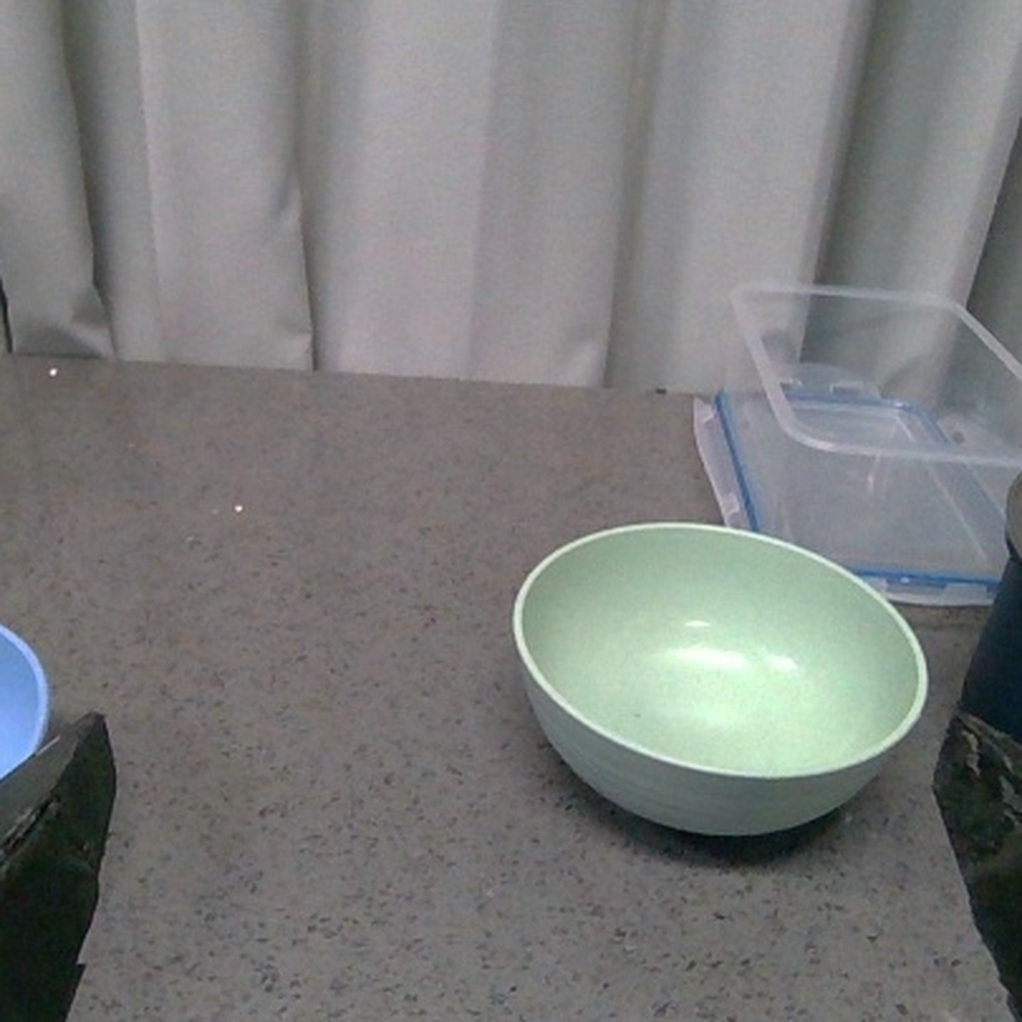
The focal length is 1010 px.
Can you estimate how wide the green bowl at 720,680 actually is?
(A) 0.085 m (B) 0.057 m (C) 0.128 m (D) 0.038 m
C
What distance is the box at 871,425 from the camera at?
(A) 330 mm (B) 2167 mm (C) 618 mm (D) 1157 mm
C
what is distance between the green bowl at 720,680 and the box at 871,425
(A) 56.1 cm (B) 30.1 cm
B
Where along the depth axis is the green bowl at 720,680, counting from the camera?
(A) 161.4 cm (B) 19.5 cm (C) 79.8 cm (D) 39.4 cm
D
